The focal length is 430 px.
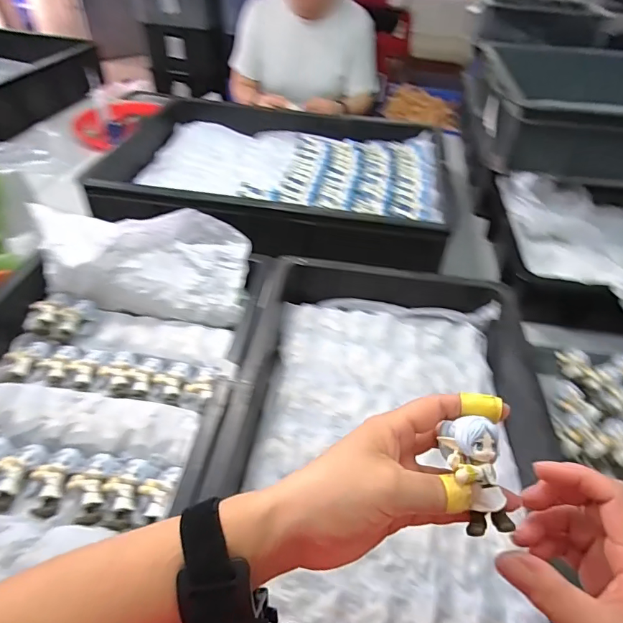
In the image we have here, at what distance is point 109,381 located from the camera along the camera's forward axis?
20.49 inches

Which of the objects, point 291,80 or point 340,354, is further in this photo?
point 291,80

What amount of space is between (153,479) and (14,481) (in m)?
0.135

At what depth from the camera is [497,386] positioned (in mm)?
535

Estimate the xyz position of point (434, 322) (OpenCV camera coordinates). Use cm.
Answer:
(16.9, 1.5, 59.4)

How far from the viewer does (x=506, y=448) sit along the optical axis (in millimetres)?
472

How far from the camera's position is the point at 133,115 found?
1.198 m

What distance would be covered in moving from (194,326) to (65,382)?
0.167 meters

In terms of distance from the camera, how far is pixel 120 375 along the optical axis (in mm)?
520

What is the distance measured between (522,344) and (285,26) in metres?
1.180

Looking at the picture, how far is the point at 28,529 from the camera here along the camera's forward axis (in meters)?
0.389

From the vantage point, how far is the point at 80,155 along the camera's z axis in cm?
105.1

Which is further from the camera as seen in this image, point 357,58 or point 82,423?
point 357,58

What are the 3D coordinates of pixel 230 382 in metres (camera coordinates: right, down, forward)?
(-0.080, 0.070, 0.428)

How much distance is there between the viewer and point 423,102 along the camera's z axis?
93.05 inches

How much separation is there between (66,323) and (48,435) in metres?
0.154

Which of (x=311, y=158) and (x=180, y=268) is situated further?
(x=311, y=158)

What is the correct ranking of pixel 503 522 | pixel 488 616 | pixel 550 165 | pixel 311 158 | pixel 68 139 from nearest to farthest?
pixel 503 522 → pixel 488 616 → pixel 550 165 → pixel 311 158 → pixel 68 139

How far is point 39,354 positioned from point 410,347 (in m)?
0.474

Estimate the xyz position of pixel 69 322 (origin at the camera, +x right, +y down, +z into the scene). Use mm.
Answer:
(-315, 14, 564)

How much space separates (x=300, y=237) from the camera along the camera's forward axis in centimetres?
68.8

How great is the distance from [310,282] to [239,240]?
118mm

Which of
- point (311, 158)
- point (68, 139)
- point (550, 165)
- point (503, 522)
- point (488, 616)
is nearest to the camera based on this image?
point (503, 522)
